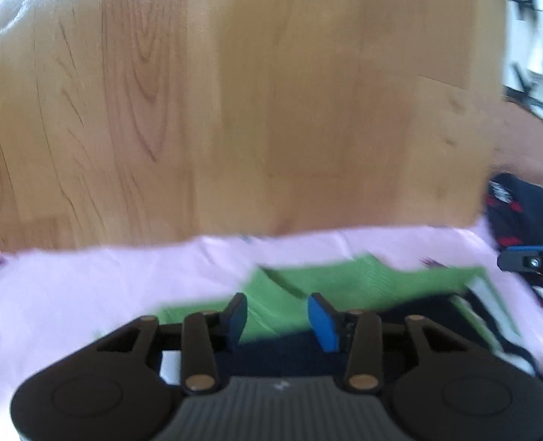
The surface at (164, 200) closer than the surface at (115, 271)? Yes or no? No
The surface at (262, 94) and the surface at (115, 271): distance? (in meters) 0.228 metres
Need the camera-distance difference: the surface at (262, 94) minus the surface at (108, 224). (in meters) -0.050 metres
